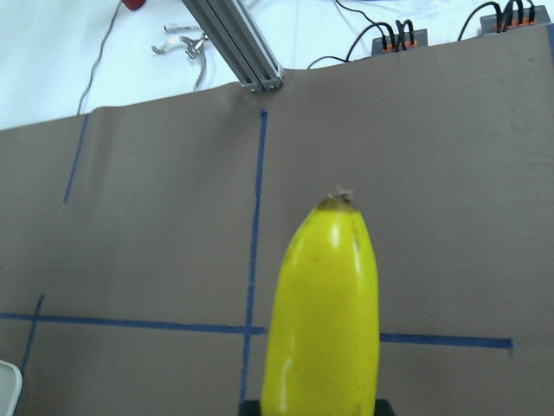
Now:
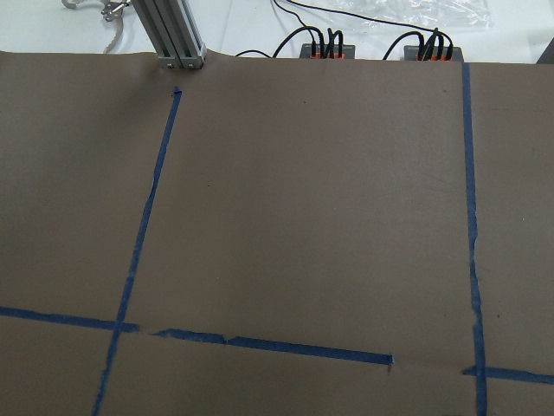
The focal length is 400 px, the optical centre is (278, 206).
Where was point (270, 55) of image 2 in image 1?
[343, 57]
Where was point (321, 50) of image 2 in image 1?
[392, 42]
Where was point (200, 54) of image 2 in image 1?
[278, 74]
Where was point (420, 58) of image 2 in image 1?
[499, 27]
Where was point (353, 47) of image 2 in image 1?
[425, 31]
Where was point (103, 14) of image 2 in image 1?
[187, 53]
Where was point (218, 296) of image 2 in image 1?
hidden
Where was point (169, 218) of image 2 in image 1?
[275, 230]
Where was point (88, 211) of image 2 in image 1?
[206, 233]
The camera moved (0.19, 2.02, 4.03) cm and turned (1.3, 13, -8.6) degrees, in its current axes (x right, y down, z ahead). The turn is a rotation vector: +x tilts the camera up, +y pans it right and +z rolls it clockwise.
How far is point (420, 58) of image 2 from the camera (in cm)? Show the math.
Match in image 1: (499, 27)
Lens distortion: small
Without the rotation = (499, 27) rotated by (-1.3, -13, 8.6) degrees = (411, 79)
Parallax in y = 79 - 58 = 21 px
Pixels from centre = 79 - 206 = -127 px
Depth = (focal length · move down - pixels from centre · move ahead) / parallax = (400 · 2.02 - (-127) · 4.03) / 21 = (808 - (-511.81)) / 21 = 1319.81 / 21 = 62.8 cm
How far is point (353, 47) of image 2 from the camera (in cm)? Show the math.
Match in image 1: (425, 31)
Lens distortion: small
Without the rotation = (425, 31) rotated by (-1.3, -13, 8.6) degrees = (350, 67)
Parallax in y = 67 - 47 = 20 px
Pixels from centre = 67 - 206 = -139 px
Depth = (focal length · move down - pixels from centre · move ahead) / parallax = (400 · 2.02 - (-139) · 4.03) / 20 = (808 - (-560.17)) / 20 = 1368.17 / 20 = 68.4 cm
